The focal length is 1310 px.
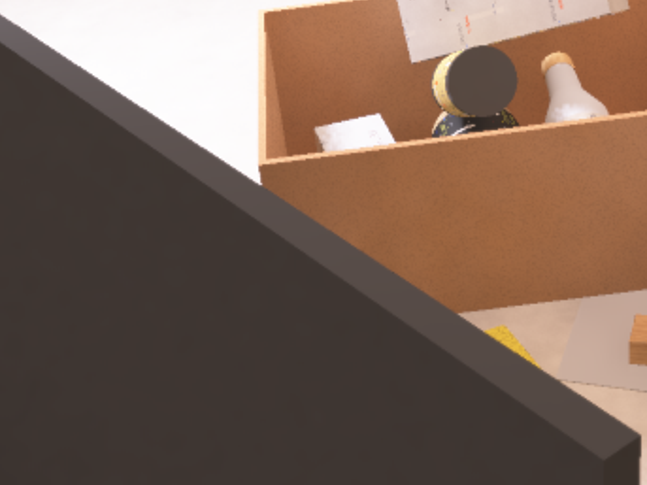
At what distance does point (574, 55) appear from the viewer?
1.318 metres

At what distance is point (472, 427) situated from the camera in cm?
55.6

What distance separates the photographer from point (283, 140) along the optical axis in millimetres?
1335

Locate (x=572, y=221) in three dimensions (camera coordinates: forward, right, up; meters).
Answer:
(1.077, 0.205, 0.017)

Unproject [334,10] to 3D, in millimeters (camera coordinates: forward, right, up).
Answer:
(1281, 11, 225)

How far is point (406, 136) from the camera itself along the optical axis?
4.466 ft

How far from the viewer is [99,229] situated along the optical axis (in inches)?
34.16

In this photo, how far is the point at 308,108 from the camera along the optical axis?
4.391 ft

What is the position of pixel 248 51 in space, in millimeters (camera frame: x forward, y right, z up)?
(1613, -92, 232)

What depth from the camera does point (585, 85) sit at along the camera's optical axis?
4.388 ft

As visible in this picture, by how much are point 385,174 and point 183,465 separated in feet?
0.926

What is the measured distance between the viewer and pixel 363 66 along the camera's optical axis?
1.316m

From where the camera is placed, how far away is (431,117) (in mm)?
1350
